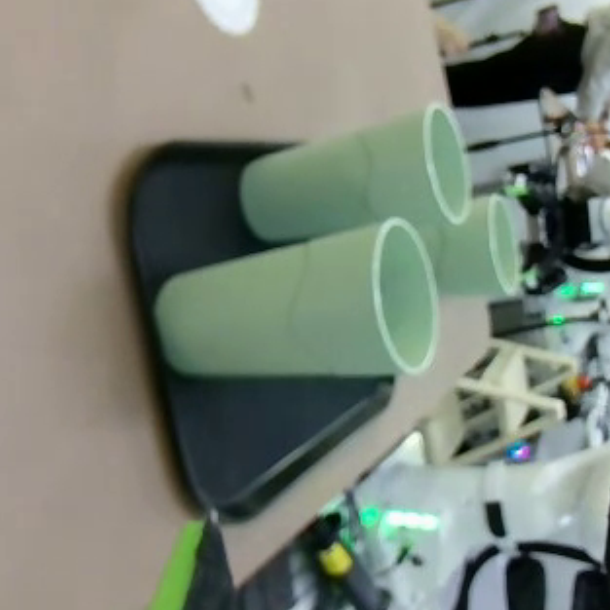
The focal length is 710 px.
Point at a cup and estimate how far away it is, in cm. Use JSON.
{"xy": [340, 305], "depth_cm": 36.4}
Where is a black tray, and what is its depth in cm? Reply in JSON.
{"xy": [248, 433], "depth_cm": 50.4}
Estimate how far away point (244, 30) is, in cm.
57.6
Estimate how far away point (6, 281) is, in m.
0.338
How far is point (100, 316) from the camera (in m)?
0.396
